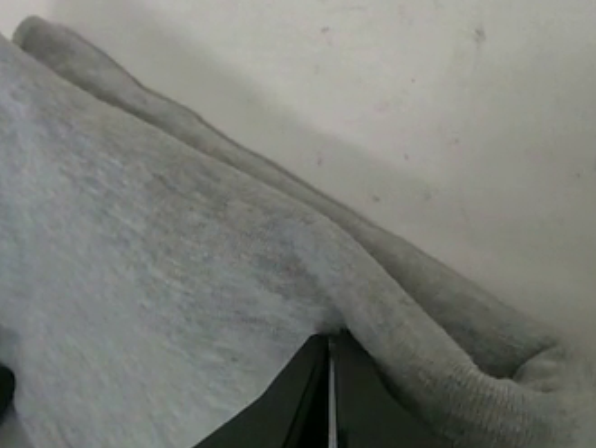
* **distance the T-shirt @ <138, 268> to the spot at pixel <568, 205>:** 0.122 m.
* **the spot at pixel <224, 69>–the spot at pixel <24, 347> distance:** 0.142 m.
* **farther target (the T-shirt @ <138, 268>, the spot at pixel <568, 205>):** The T-shirt @ <138, 268>.
